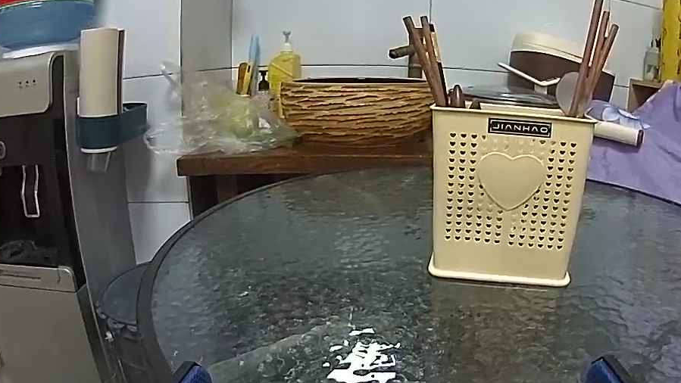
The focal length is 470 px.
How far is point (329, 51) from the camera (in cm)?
129.2
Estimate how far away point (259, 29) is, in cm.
124.8
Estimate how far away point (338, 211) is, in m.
0.606
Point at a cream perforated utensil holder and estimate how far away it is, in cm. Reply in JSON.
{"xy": [508, 165], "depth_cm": 38.1}
